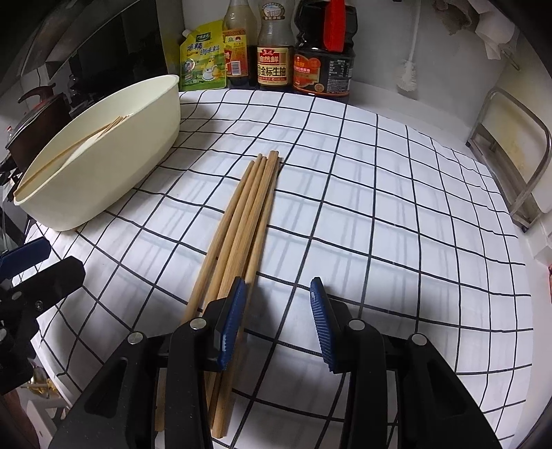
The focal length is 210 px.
> Estimate how far from the lens point (250, 57) is. In cm, please.
around 28.6 cm
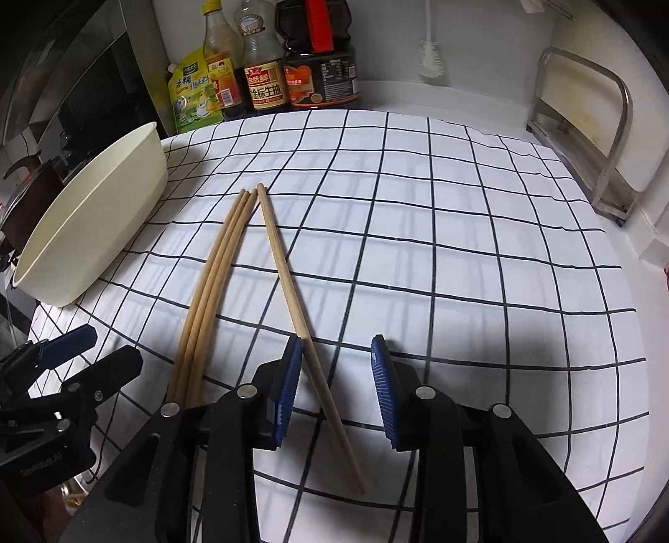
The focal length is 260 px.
> Estimate how far from the lens point (127, 261) is. In cm, please.
around 19.4 cm
